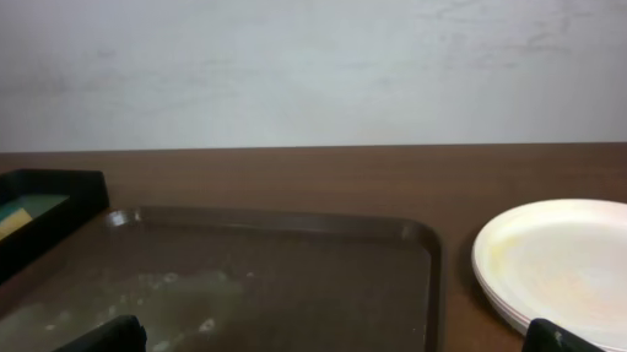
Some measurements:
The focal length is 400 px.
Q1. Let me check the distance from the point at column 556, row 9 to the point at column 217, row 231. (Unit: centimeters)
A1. Close to 49.5 centimeters.

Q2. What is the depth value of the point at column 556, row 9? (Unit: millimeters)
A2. Roughly 487 millimeters.

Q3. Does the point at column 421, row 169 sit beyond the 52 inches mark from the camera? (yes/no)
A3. No.

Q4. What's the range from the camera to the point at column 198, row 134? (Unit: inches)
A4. Around 27.5 inches.

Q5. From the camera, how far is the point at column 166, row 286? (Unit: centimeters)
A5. Estimated at 38.3 centimeters.

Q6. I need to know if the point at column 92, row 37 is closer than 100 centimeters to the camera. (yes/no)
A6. Yes.

